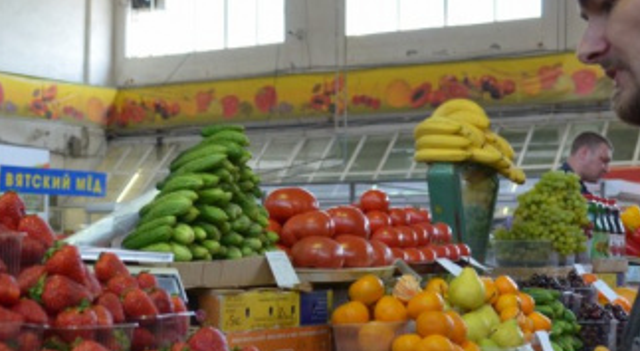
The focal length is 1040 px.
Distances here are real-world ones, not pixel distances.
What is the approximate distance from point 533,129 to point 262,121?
14.3ft

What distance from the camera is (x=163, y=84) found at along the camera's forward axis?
17.6 m

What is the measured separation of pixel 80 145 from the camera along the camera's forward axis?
17696 mm

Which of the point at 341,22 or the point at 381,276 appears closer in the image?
the point at 381,276

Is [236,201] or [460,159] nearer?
[236,201]

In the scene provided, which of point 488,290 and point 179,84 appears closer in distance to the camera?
point 488,290

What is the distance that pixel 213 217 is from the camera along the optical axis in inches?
120

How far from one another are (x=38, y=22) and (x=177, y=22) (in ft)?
7.82

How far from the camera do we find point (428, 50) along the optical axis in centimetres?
1562

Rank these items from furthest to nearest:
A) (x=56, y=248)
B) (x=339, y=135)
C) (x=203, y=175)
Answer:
(x=339, y=135) → (x=203, y=175) → (x=56, y=248)

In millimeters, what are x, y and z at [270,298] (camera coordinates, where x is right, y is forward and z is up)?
(-144, 2991, -356)

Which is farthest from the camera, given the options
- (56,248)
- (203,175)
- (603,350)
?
(603,350)

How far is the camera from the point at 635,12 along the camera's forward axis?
4.62ft

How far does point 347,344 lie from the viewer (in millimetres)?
3146

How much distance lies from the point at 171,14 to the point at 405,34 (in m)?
4.56

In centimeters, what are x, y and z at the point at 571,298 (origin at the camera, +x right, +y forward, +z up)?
(102, 422, -50)

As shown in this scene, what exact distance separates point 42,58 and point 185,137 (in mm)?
2699

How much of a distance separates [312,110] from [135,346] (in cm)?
1427

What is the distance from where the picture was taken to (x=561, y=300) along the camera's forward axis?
4.17 m

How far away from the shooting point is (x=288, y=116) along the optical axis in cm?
1616

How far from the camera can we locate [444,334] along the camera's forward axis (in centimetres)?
302

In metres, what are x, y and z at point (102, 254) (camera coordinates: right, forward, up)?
(-0.45, 2.13, -0.16)

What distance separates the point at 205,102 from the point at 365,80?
2.98m
